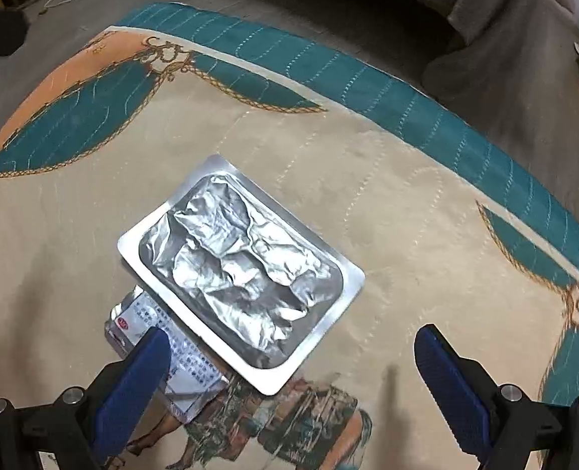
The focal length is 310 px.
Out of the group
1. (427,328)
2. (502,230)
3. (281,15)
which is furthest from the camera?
(281,15)

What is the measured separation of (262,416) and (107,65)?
9.49 inches

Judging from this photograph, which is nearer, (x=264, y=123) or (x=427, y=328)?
(x=427, y=328)

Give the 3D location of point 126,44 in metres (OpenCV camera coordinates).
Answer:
(-0.123, -0.145, 0.177)

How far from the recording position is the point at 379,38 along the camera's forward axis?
58.0 centimetres

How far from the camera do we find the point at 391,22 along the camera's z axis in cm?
61.7

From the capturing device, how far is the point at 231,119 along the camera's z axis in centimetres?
16.3

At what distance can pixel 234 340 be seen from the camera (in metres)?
0.120

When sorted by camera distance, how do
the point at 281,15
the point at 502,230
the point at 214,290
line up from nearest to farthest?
the point at 214,290, the point at 502,230, the point at 281,15

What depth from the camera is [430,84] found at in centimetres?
51.8

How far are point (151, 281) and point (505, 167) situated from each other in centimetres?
21.1

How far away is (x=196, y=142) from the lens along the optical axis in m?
0.157

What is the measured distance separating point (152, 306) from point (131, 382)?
0.160 feet

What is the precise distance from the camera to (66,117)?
0.517ft

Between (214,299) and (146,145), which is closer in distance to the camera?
(214,299)

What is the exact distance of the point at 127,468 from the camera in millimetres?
99

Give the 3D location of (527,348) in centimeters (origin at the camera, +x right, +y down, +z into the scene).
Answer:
(13.5, 6.3, 12.8)

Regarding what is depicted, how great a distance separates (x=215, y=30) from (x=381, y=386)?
0.241 metres

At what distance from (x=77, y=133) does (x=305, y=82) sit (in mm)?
146

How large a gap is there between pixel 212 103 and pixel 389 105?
0.104 m

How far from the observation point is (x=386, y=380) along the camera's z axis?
124mm

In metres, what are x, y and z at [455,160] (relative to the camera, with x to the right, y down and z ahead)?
(0.096, -0.044, 0.158)

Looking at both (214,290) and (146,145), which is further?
(146,145)
